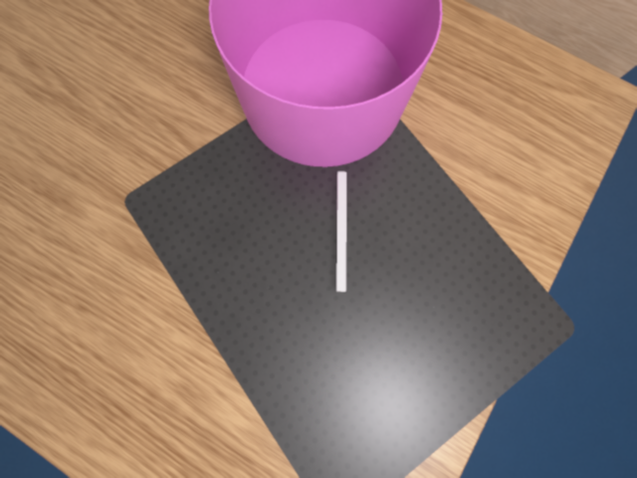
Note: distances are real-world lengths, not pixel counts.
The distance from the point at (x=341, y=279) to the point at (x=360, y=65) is 289 mm.
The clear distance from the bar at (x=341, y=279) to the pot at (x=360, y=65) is 13 mm.
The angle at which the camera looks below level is 78 deg.
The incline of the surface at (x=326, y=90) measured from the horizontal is 0 deg.
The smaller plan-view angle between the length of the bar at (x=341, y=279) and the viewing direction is 1 deg.
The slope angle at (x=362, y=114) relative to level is 89 deg.
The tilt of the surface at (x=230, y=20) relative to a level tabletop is 88 deg.
